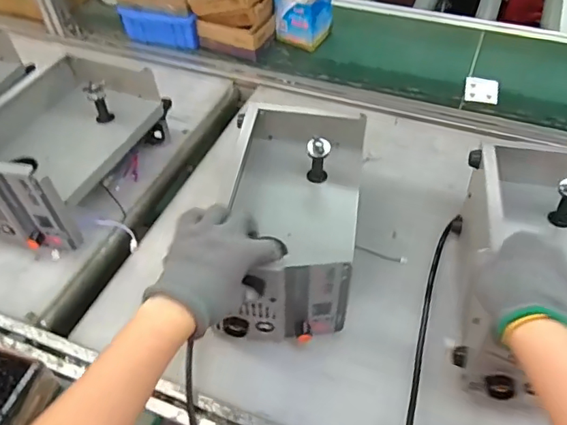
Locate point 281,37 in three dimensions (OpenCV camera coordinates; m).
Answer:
(-0.003, -0.370, 1.079)

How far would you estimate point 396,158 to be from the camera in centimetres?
85.9

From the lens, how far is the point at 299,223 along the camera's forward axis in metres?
0.763

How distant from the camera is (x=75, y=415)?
1.254 feet

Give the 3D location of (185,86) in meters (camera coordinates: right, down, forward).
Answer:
(-0.198, -0.255, 1.044)

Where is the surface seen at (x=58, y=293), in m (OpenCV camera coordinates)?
(-0.312, 0.112, 0.723)

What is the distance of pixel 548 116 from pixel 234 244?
2.418 feet

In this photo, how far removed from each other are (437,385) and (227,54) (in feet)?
2.537

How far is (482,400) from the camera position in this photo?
0.585 metres

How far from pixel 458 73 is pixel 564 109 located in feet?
0.684

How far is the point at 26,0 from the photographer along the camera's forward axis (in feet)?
3.949

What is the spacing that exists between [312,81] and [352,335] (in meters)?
0.561

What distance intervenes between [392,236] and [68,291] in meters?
0.472

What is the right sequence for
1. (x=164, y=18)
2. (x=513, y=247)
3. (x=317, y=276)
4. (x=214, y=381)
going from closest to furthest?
(x=513, y=247)
(x=317, y=276)
(x=214, y=381)
(x=164, y=18)

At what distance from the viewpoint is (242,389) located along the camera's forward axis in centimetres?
61.9

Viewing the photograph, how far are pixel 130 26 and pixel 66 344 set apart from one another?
70.4 cm

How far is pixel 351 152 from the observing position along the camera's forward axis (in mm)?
742

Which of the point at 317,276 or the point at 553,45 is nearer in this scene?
the point at 317,276

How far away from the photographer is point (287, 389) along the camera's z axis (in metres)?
0.618

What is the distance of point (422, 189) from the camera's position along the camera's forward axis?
0.819 meters

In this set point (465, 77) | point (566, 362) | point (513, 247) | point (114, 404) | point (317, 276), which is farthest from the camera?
point (465, 77)

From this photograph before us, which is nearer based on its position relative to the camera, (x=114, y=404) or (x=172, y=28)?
(x=114, y=404)

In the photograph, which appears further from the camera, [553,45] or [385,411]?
[553,45]
